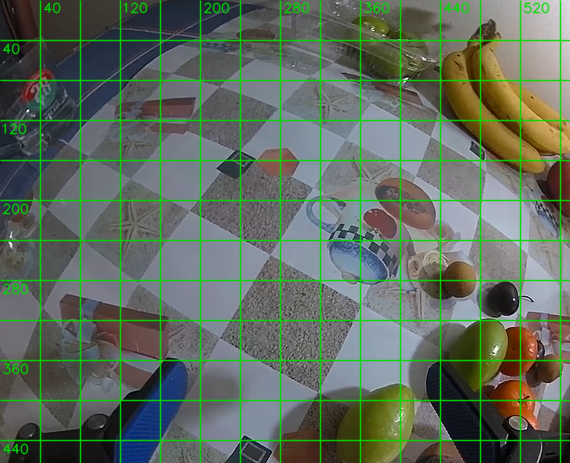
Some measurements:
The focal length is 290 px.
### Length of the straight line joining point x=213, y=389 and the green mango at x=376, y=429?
9.5 cm

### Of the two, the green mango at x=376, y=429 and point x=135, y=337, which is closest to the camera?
The green mango at x=376, y=429

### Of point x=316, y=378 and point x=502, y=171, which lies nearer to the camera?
Point x=316, y=378

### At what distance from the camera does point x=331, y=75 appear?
28.1 cm

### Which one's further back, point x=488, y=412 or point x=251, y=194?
Point x=251, y=194

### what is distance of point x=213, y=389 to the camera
14.7 cm

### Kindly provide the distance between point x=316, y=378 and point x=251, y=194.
13.3 cm

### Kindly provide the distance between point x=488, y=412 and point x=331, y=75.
31.8 cm

